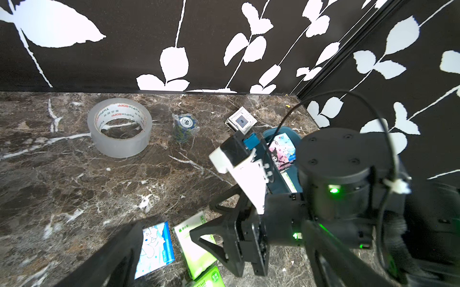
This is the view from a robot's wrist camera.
<question>how far is the hand from the pink cartoon pack located at <280, 151> at the finger tips</question>
<answer>roughly 34.4 cm</answer>
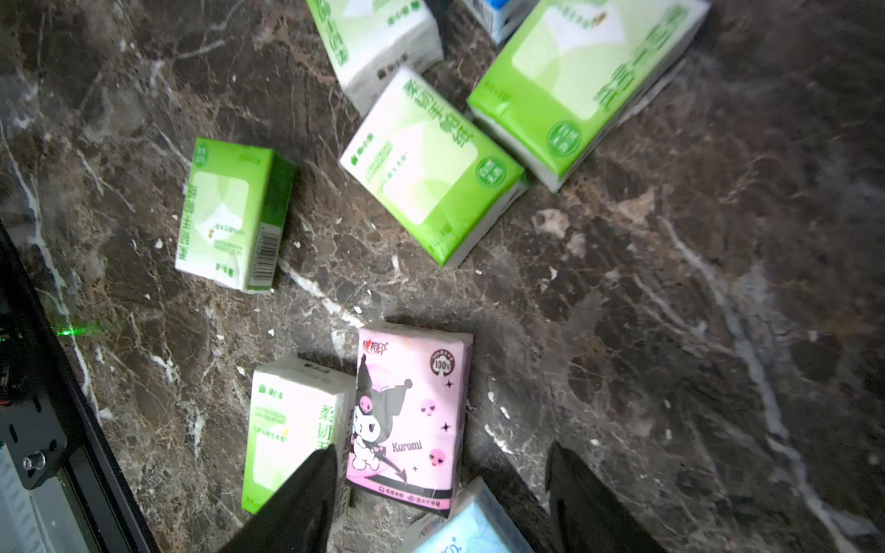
<question>how far is the hand from the pink pack located at <406, 417> at the finger tips</question>
<answer>roughly 4.8 cm</answer>
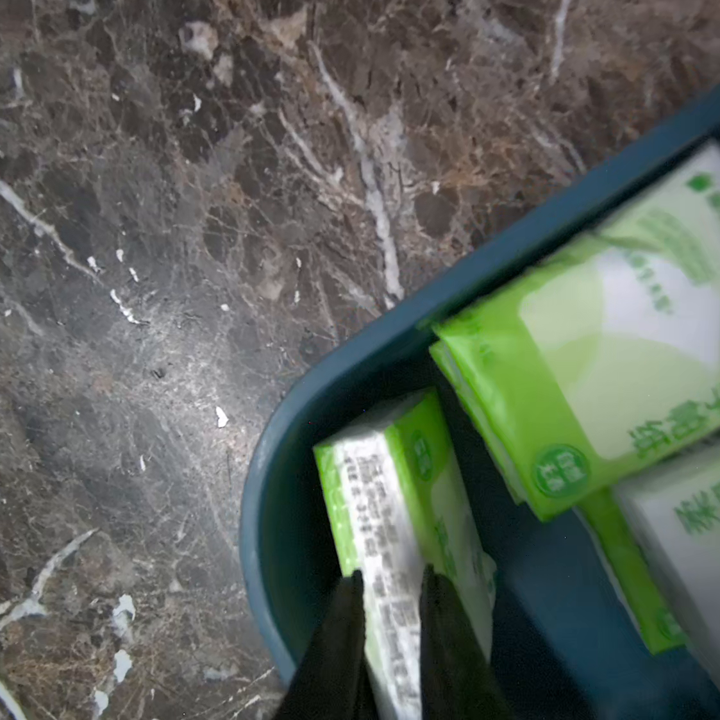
<question>how far is the hand from the green pack located at <397, 504> at the finger tips</question>
<answer>roughly 1.8 cm</answer>
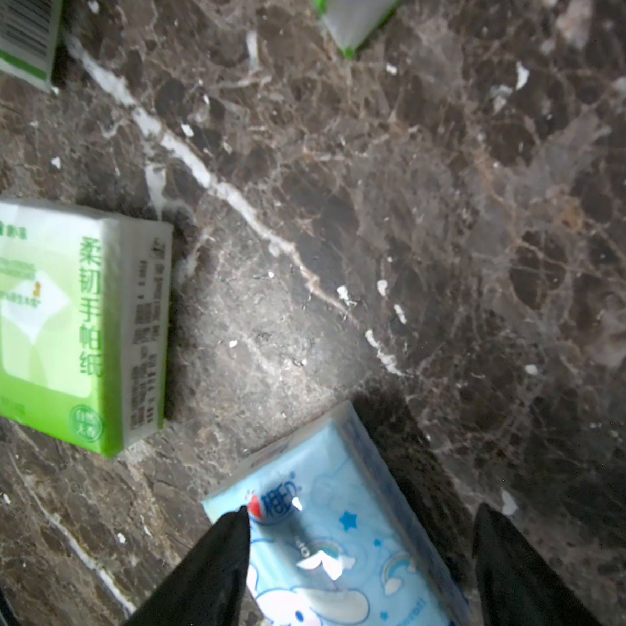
<question>how far is the hand from the blue tissue pack located at <338, 522> at the finger tips</question>
<answer>roughly 0.7 cm</answer>
